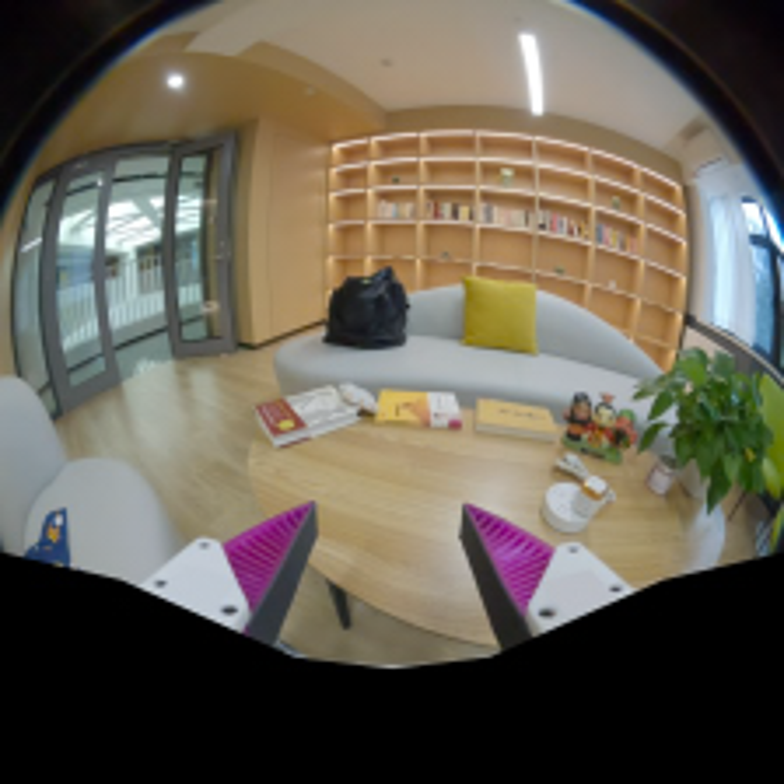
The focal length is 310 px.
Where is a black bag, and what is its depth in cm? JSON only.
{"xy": [369, 309], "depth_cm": 126.1}
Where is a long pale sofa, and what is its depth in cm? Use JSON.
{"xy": [456, 351], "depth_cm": 138.0}
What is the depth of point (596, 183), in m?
1.851
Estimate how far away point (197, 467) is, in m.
1.104
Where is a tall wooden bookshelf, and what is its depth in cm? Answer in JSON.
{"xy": [509, 218], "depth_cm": 240.4}
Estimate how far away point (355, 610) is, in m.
0.667
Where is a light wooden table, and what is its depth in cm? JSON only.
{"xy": [386, 491], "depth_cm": 50.7}
